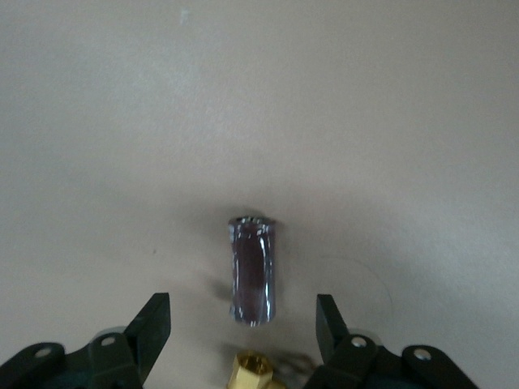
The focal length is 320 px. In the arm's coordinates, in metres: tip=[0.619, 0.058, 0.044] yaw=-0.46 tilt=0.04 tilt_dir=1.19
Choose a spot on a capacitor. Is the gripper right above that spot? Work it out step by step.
Capacitor: at (252, 269)
Going straight down, the gripper lands at: (245, 298)
Offset right in the picture ≈ 0.005 m
Offset up in the picture ≈ 0.019 m
Picture right, in the arm's axes = (cos(yaw), sin(yaw)) = (cos(-0.46), sin(-0.46)) = (0.896, -0.444)
Picture up, in the arm's axes = (-sin(yaw), cos(yaw)) = (0.444, 0.896)
Move = offset right · picture right + offset up · picture up = 0.005 · (0.896, -0.444) + 0.019 · (0.444, 0.896) = (0.013, 0.015) m
Target = tip + move = (0.619, 0.058) + (0.013, 0.015) = (0.632, 0.073) m
Length of the move = √(0.013² + 0.015²) = 0.01985 m
Lined up (within 0.02 m)? 0.01985 < 0.02, so yes
